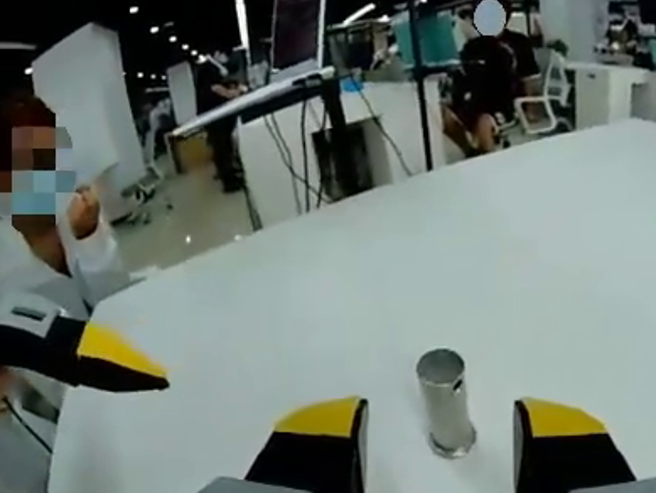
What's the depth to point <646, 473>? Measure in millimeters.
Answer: about 91 mm
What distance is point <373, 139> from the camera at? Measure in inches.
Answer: about 77 in
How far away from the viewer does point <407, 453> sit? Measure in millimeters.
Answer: about 161 mm
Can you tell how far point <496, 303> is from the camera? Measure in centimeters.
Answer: about 24 cm
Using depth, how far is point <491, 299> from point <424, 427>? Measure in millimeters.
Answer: about 117 mm
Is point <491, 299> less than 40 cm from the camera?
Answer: yes
